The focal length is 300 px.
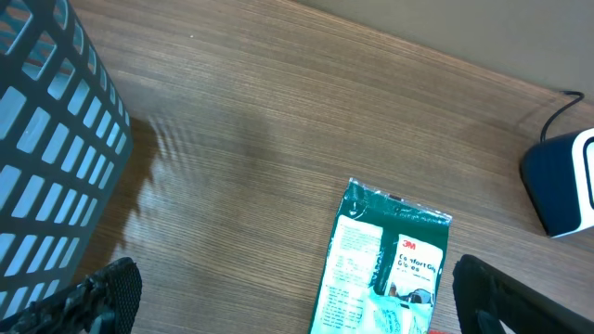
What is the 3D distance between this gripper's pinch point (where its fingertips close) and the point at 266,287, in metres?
0.247

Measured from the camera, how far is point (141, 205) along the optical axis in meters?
0.328

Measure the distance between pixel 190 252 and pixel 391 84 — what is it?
0.335 metres

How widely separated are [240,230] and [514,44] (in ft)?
1.428

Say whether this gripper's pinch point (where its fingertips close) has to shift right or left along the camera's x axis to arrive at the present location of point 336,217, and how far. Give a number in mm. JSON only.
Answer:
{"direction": "right", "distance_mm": 46}

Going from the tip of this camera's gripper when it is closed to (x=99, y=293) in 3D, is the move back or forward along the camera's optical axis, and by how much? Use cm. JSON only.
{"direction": "back", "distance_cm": 2.1}

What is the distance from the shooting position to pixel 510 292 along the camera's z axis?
0.069 metres

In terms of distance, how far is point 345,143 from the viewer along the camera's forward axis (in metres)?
0.383

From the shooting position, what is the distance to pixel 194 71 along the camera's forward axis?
1.258 ft

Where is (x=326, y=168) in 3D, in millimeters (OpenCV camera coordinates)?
(35, 1, 370)

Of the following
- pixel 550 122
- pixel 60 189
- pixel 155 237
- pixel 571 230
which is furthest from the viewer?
pixel 550 122

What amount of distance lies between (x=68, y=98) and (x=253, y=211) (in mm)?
201

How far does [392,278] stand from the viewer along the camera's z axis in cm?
32.9

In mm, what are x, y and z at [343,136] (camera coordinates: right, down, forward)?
(59, -39, 386)

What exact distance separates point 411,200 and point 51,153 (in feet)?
1.166

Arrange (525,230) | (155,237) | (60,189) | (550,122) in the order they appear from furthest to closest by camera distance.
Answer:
(550,122), (525,230), (155,237), (60,189)

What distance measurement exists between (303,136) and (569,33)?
1.165 feet

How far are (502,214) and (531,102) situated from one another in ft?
0.620

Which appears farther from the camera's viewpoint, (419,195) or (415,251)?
(419,195)

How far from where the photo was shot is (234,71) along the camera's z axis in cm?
39.1

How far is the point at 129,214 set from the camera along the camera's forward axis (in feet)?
1.062

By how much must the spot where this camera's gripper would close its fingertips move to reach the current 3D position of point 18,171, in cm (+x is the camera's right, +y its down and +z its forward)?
(-16.0, -3.2, 7.6)

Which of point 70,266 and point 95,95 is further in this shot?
point 70,266

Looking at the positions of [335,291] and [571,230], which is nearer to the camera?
[335,291]

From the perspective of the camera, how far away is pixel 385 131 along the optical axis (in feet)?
1.300

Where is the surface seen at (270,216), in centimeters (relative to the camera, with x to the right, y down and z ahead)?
(-3.1, 5.6, 34.4)

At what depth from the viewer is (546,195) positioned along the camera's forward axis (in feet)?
1.212
